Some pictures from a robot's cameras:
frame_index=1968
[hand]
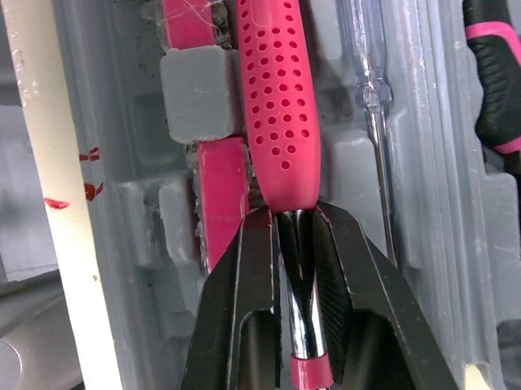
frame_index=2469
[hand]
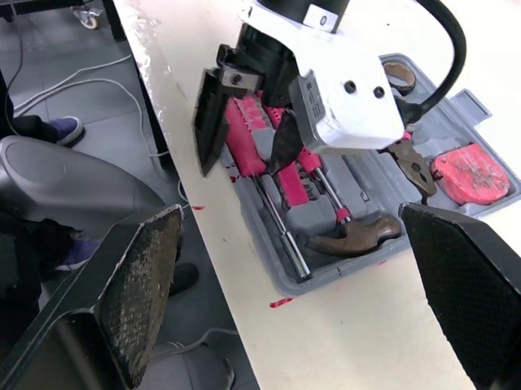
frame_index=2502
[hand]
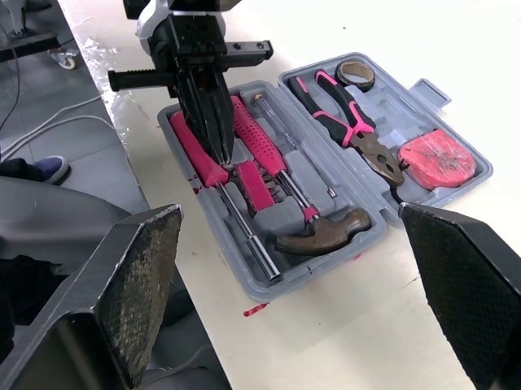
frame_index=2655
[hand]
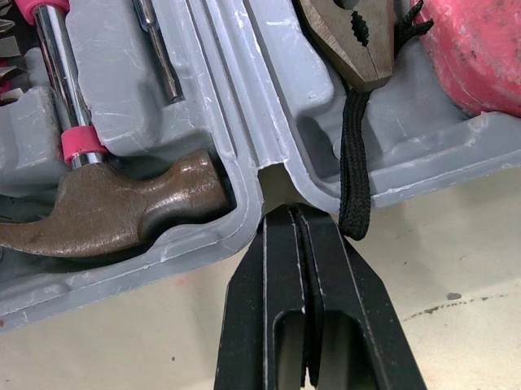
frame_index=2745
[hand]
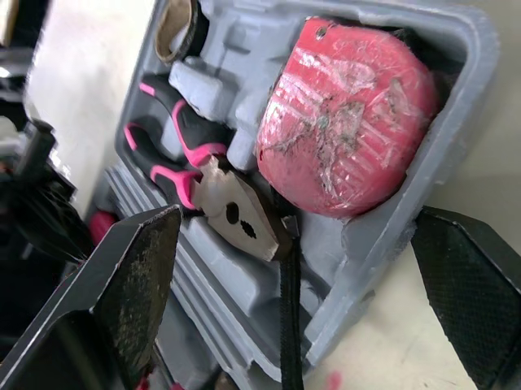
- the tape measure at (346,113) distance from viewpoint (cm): 9.1
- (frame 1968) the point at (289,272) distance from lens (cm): 9.1
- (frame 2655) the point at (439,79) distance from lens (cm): 9.2
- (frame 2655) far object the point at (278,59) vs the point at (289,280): point at (278,59)
